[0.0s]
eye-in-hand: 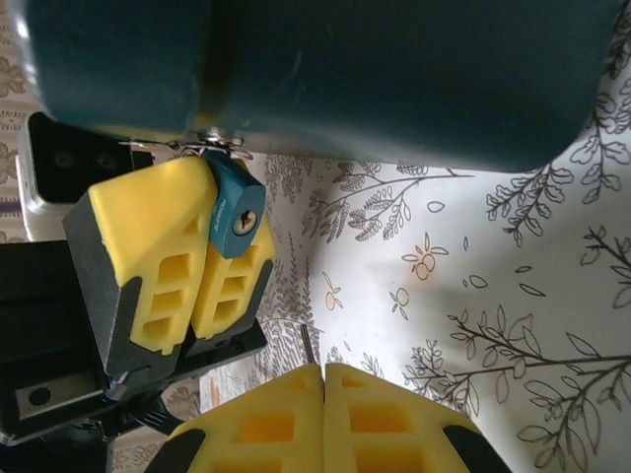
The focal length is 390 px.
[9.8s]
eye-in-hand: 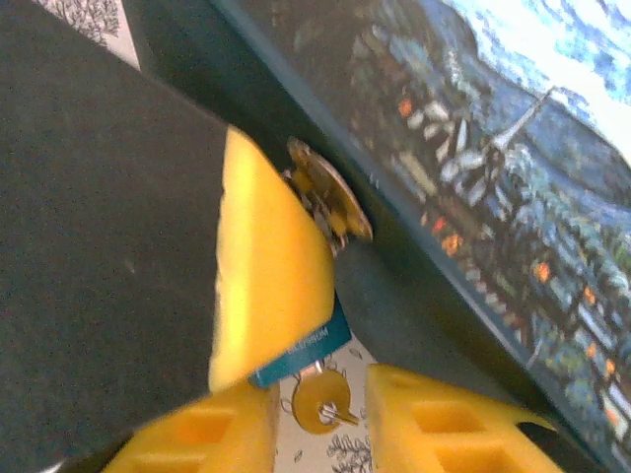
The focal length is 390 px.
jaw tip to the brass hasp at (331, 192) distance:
50mm
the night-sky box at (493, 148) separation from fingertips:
65mm
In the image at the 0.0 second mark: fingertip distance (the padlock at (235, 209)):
52mm
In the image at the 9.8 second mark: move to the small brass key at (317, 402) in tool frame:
Left by 1mm, down by 27mm, forward by 18mm
